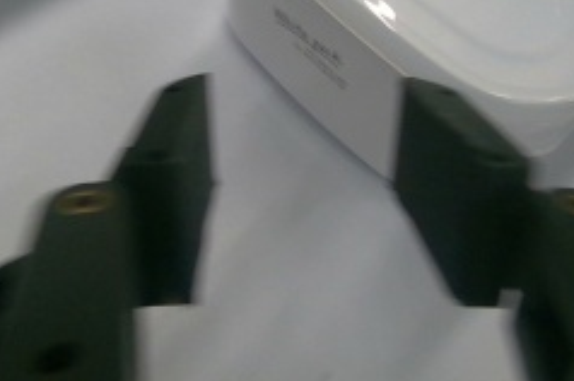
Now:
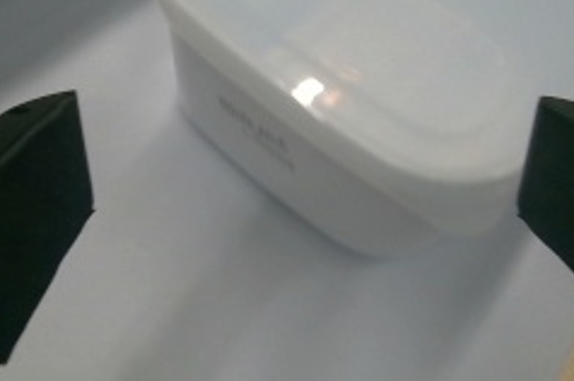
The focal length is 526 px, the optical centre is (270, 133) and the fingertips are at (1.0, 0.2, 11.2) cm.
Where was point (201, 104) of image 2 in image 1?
[251, 19]
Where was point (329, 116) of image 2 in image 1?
[401, 28]
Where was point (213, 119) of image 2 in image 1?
[263, 34]
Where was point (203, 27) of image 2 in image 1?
out of view
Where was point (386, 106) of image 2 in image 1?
[459, 25]
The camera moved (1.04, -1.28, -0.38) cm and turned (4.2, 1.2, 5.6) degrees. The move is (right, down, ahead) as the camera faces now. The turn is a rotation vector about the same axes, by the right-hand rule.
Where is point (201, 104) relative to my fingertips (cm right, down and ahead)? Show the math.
Same point in image 1: (251, 19)
Lens distortion: small
Without the rotation = (251, 19) rotated by (-4.2, -1.2, -5.6) degrees = (231, 62)
Parallax in y = 62 - 104 = -42 px
Pixels from centre = 62 - 133 = -71 px
Depth = (focal length · move down - pixels from centre · move ahead) / parallax = (526 · (-1.28) - (-71) · (-0.38)) / (-42) = (-673.28 - 26.98) / (-42) = -700.26 / (-42) = 16.7 cm
Right of the camera = (x - centre x) · depth / focal length = (201 - 270) · 16.7 / 526 = -2.2 cm
Down from the camera = (y - centre y) · depth / focal length = (104 - 133) · 16.7 / 526 = -0.9 cm
Offset = (right, down, depth) - fingertips = (-2.2, -0.9, 16.7) - (1.0, 0.2, 11.2) = (-3.2, -1.1, 5.5) cm
If I closed now, would that point be between the fingertips? no
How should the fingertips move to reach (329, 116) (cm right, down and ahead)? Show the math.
Same point in image 1: (401, 28)
Lens distortion: small
Without the rotation = (401, 28) rotated by (-4.2, -1.2, -5.6) degrees = (379, 56)
Parallax in y = 56 - 116 = -60 px
Pixels from centre = 56 - 133 = -77 px
Depth = (focal length · move down - pixels from centre · move ahead) / parallax = (526 · (-1.28) - (-77) · (-0.38)) / (-60) = (-673.28 - 29.26) / (-60) = -702.54 / (-60) = 11.7 cm
Right of the camera = (x - centre x) · depth / focal length = (329 - 270) · 11.7 / 526 = 1.3 cm
Down from the camera = (y - centre y) · depth / focal length = (116 - 133) · 11.7 / 526 = -0.4 cm
Offset = (right, down, depth) - fingertips = (1.3, -0.4, 11.7) - (1.0, 0.2, 11.2) = (0.3, -0.6, 0.5) cm
If I closed now, would that point be between the fingertips? maybe
